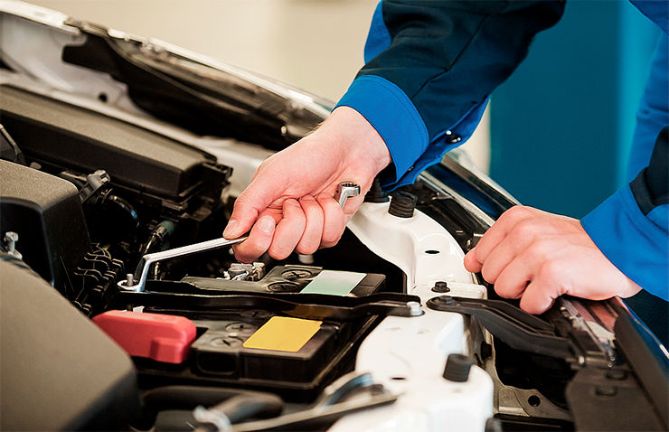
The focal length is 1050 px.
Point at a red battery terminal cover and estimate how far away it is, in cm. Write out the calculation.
Location: (149, 334)
Edge pixels: (93, 321), (191, 343)
Size in the image = √((191 − 93)² + (343 − 321)²) = 100 px
True size ≈ 7.2 cm
Distance from the camera = focal length × true size / size in the image = 1050 × 7.2 / 100 = 75.6 cm
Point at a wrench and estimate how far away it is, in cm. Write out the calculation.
Location: (207, 245)
Edge pixels: (118, 281), (359, 187)
Size in the image = √((359 − 118)² + (281 − 187)²) = 259 px
True size ≈ 21.1 cm
Distance from the camera = focal length × true size / size in the image = 1050 × 21.1 / 259 = 85.5 cm
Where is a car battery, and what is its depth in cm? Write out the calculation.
Location: (267, 335)
Edge pixels: (135, 361), (377, 315)
Size in the image = √((377 − 135)² + (361 − 315)²) = 246 px
True size ≈ 17.8 cm
Distance from the camera = focal length × true size / size in the image = 1050 × 17.8 / 246 = 76.0 cm
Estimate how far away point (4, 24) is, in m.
1.223
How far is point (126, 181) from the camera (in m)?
1.023
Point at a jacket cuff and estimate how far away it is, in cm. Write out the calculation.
Location: (390, 120)
Edge pixels: (362, 76), (413, 163)
Size in the image = √((413 − 362)² + (163 − 76)²) = 101 px
True size ≈ 10.0 cm
Distance from the camera = focal length × true size / size in the image = 1050 × 10.0 / 101 = 104.0 cm
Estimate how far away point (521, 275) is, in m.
0.843
